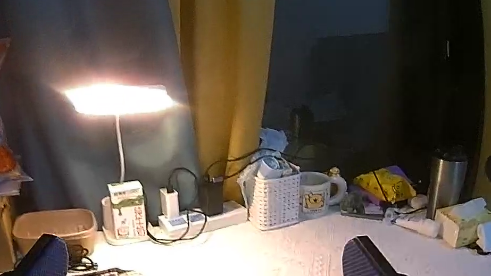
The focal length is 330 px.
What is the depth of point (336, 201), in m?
0.727
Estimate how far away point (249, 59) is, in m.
0.629
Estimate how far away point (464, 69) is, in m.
0.852
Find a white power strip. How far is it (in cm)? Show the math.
Location: (233, 215)
Edges: (161, 228), (247, 211)
Span in pixels = sqrt((247 - 161)^2 + (228 - 211)^2) = 88 px
True span: about 19.3 cm
Distance from the camera = focal length * true span / span in pixels = 330 * 19.3 / 88 = 72.4 cm
